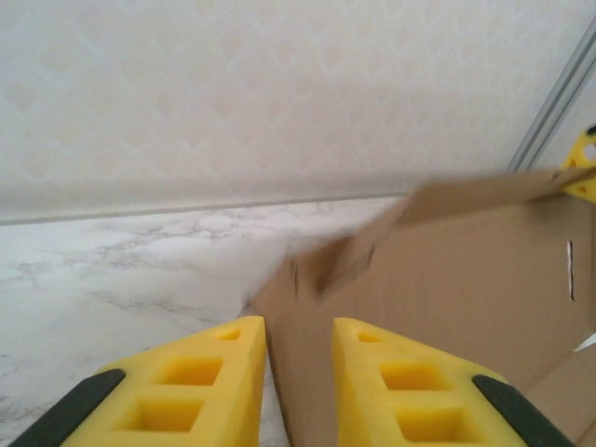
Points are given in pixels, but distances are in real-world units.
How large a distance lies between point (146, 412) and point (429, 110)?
0.592m

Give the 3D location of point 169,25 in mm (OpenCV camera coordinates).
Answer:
(-122, -188, 346)

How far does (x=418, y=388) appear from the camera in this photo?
72 millimetres

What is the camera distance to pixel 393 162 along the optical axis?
1.970 feet

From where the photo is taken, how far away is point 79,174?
397 mm

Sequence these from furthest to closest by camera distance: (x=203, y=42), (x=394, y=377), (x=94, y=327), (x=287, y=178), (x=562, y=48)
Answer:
(x=562, y=48) > (x=287, y=178) > (x=203, y=42) > (x=94, y=327) > (x=394, y=377)

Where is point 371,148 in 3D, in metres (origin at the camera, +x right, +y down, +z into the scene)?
(0.114, -0.113, 0.560)

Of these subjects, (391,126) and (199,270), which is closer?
(199,270)

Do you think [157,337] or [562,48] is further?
[562,48]

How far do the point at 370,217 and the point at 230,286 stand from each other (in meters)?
0.250

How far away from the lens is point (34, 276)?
32.1 centimetres

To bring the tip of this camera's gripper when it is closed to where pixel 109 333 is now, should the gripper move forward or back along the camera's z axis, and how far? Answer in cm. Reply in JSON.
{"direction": "forward", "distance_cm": 19.5}

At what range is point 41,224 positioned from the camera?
37.6cm

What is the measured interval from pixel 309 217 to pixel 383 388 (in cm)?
43.5

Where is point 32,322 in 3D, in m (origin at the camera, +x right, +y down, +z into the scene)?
(-0.209, 0.079, 0.284)

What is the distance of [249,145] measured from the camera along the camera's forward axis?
465 millimetres

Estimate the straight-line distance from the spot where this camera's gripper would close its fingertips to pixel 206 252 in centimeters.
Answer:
31.4

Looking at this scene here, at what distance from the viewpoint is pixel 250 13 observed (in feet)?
1.212

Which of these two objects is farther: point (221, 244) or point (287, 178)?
point (287, 178)

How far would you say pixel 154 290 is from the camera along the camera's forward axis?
13.25 inches

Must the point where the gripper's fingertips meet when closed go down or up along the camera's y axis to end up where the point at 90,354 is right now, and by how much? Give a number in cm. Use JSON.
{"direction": "down", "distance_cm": 7.1}

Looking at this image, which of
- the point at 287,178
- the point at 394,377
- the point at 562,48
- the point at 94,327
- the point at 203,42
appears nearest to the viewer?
the point at 394,377

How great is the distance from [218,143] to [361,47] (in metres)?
0.213

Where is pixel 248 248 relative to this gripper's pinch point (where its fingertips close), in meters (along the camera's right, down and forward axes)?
(-0.056, 0.000, 0.319)

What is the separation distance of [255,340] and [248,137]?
403mm

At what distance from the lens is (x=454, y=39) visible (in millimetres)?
502

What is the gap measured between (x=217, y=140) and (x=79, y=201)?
17.3 cm
